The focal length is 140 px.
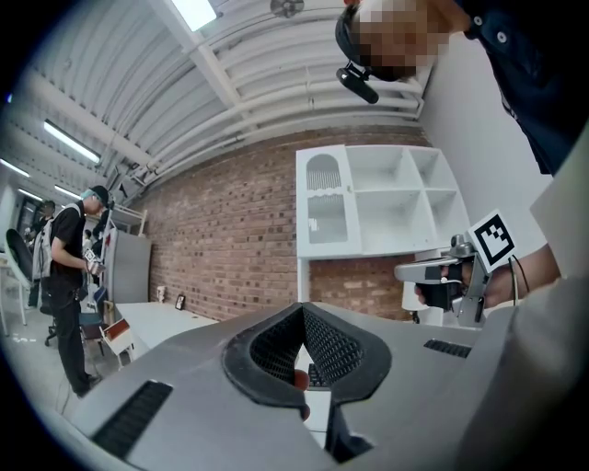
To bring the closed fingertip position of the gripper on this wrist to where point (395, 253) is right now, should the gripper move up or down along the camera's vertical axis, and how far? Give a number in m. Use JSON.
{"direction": "down", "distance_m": 0.040}

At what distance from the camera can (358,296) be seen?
82.9 centimetres

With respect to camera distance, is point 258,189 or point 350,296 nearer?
point 350,296

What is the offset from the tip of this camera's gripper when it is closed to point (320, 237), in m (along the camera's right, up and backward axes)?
(0.092, 0.036, -0.541)

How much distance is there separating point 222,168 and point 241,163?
0.882 ft

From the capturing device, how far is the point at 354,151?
2.521 ft

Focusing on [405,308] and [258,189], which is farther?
[258,189]

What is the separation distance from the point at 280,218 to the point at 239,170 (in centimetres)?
75.1

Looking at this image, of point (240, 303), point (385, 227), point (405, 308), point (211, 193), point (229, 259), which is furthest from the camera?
point (211, 193)

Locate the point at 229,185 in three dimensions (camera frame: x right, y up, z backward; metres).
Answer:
(-0.710, 0.497, -1.291)

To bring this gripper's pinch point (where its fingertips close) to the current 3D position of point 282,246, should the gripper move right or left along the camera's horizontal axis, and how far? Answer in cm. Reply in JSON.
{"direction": "left", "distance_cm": 12.9}

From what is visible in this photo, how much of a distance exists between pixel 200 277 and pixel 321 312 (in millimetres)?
1450

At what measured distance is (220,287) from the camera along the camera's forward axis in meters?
1.056

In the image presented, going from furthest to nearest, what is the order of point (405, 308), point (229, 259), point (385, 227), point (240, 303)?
1. point (229, 259)
2. point (240, 303)
3. point (385, 227)
4. point (405, 308)

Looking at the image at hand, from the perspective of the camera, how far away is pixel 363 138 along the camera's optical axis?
110.2cm

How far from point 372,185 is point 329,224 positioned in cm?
54.2

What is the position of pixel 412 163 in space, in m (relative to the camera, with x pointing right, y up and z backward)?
(0.670, 0.420, -0.639)

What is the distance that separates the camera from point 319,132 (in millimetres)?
1220

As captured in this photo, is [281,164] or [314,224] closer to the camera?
[314,224]

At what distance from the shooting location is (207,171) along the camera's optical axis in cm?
145.0

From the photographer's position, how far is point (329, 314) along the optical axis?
3.48 inches

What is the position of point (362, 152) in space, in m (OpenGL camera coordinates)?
(0.397, 0.521, -0.769)

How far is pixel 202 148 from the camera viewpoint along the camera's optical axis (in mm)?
1305

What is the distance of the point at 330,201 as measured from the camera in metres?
0.686

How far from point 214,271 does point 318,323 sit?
1.299m

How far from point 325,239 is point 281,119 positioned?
4.174 feet

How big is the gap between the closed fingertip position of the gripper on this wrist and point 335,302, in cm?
87.2
